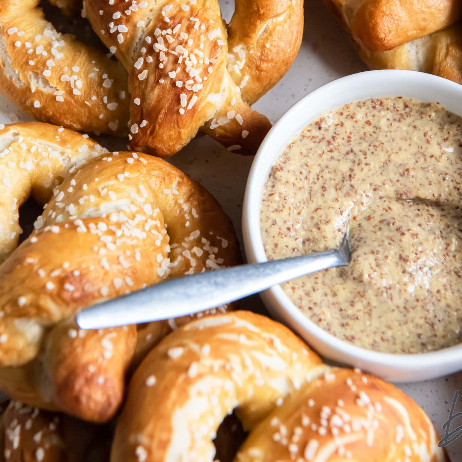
**Question:** depth from camera for the metal spoon
(Unit: cm)
**Answer:** 42.7

